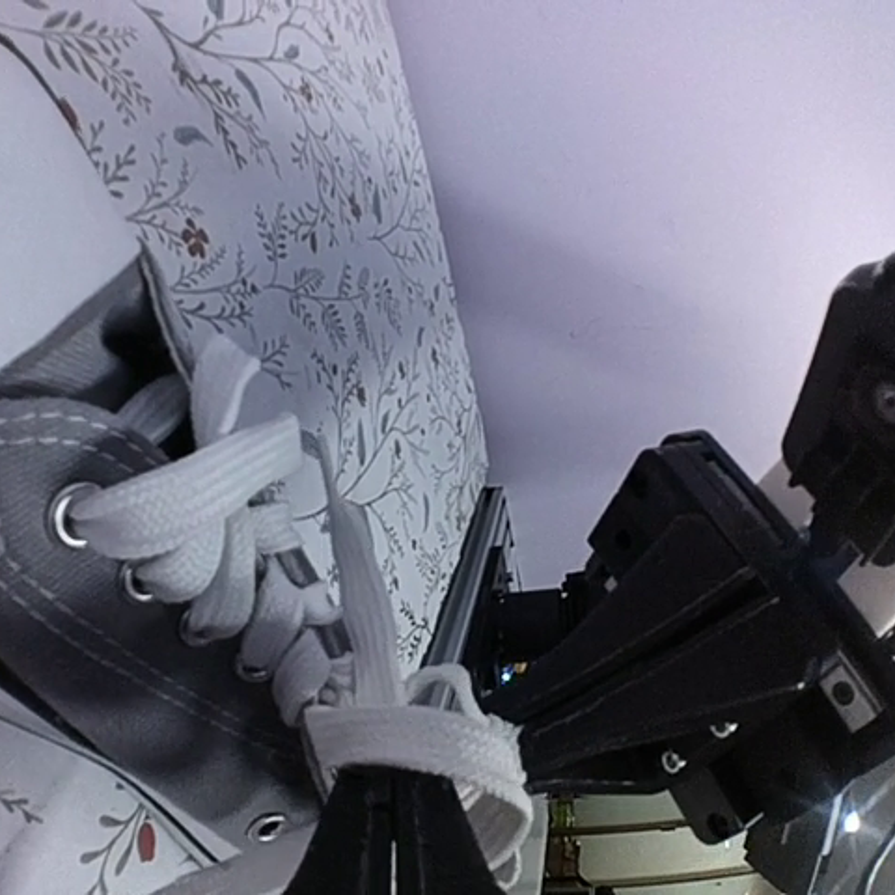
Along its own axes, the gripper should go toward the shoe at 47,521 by 4.4 cm to the left and 4.6 cm up.
